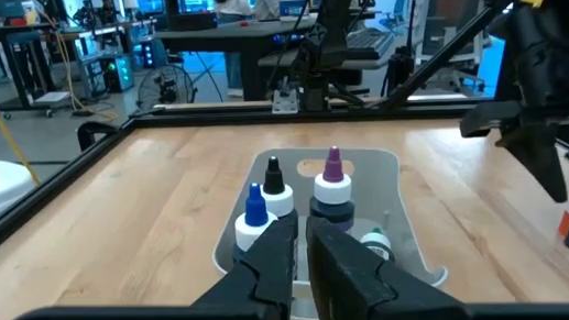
From where the picture was taken, the spot at x=188, y=190 is about 47 centimetres away.
Relative to the camera, the spot at x=356, y=105 sits at a depth of 74 centimetres.
As far as I can tell, the spot at x=113, y=74 is 453 centimetres from the camera.
The direct distance between the spot at x=356, y=105 and the spot at x=113, y=74 works out to 459 centimetres.
The 3D distance between the spot at x=188, y=190 and the spot at x=559, y=244 comes to 41 centimetres.
The camera is separated from the spot at x=9, y=28 by 359 centimetres.
The camera depth at the spot at x=559, y=244 is 35 centimetres.
As far as I can tell, the spot at x=26, y=318 is 3 centimetres from the camera.
